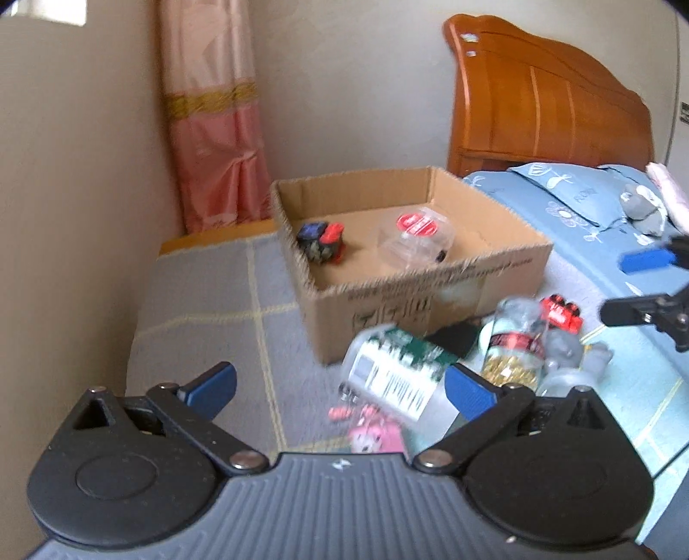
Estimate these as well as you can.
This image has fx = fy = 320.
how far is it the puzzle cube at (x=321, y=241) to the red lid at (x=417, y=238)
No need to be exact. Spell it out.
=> four inches
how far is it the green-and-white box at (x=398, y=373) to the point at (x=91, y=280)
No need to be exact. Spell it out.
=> fourteen inches
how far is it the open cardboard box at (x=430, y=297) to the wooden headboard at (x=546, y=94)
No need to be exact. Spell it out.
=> fifty-one inches
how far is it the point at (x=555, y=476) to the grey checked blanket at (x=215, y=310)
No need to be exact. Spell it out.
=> twelve inches
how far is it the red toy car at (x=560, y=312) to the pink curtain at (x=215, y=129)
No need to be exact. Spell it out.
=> twenty-nine inches
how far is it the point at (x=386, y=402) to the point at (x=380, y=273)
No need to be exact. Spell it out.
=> seven inches
